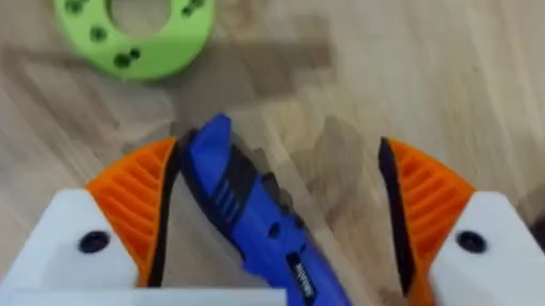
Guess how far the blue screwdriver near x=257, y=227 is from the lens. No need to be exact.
about 27 centimetres

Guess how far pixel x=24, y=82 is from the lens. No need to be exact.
about 24 centimetres

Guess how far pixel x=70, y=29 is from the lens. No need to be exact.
about 22 centimetres

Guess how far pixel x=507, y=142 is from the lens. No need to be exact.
about 36 centimetres

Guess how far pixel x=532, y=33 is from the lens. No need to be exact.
about 34 centimetres

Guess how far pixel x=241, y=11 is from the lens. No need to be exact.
about 26 centimetres

